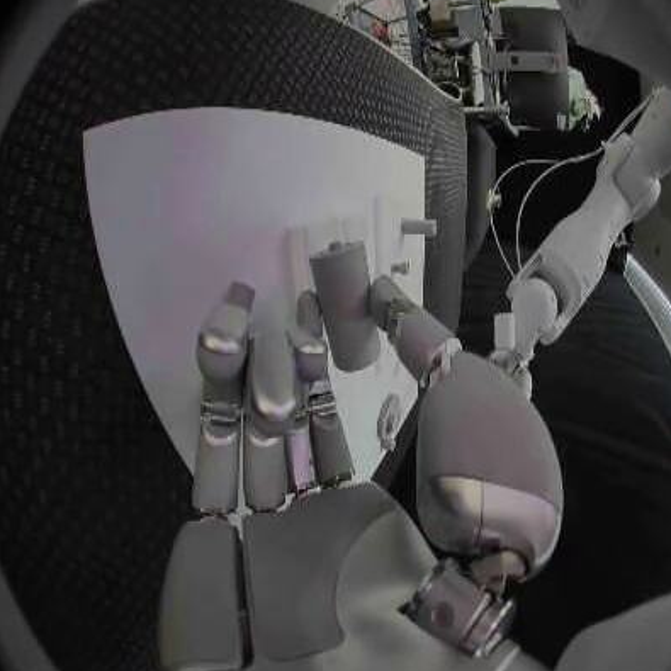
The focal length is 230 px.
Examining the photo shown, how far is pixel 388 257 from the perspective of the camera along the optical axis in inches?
9.72

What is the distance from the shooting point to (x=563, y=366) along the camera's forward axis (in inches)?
32.46

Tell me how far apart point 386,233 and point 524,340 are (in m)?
0.244

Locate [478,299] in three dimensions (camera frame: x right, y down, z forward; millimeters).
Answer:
(938, -201, 1323)

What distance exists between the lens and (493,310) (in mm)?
1202

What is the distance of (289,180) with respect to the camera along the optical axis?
0.466ft

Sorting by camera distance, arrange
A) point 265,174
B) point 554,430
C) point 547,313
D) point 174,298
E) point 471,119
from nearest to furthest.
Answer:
point 174,298 → point 265,174 → point 547,313 → point 554,430 → point 471,119

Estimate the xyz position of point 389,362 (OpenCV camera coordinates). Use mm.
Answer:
(76, 30, 310)

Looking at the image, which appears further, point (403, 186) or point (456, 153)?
point (456, 153)

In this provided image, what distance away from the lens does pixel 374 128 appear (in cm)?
20.3

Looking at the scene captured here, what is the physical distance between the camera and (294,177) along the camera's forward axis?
0.144 m

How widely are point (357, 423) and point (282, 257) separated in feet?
0.617

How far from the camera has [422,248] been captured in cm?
33.5

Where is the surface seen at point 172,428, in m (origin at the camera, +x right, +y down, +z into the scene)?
(-0.095, 0.041, 0.109)

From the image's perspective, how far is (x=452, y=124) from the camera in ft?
1.278

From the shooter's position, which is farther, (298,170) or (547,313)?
(547,313)

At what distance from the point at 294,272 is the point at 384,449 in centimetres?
30.0

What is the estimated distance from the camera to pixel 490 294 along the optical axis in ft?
4.309

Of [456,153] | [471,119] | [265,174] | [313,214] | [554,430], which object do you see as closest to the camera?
[265,174]

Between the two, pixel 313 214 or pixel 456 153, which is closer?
pixel 313 214

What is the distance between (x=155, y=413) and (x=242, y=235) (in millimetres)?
96

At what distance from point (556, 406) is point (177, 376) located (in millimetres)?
1293

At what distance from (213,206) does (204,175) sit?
1.5cm
